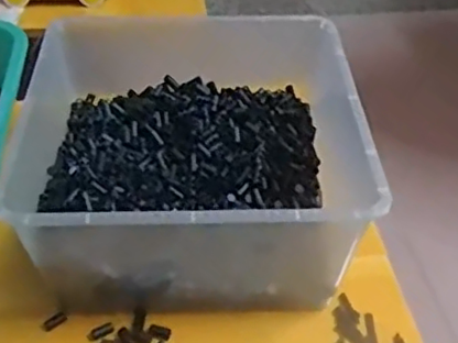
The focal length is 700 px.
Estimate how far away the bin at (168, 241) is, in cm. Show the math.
Endpoints: (0, 194), (392, 194)
Real span: about 38.1 cm
Apparent span = 392 - 0 = 392 px
Distance from the camera = focal length * real span / apparent span = 700 * 38.1 / 392 = 68.0 cm
